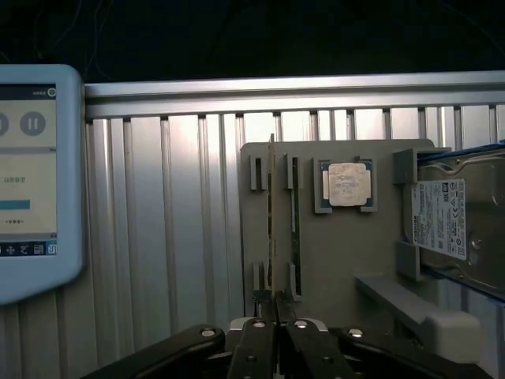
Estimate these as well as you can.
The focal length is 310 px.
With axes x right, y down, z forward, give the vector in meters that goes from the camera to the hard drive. (0.160, 0.013, 0.243)
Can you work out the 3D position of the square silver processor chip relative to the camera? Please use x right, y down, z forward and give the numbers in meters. (0.099, -0.014, 0.313)
